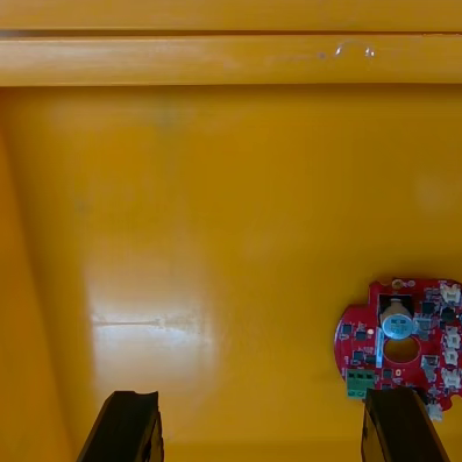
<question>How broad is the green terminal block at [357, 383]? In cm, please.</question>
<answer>roughly 1.6 centimeters</answer>
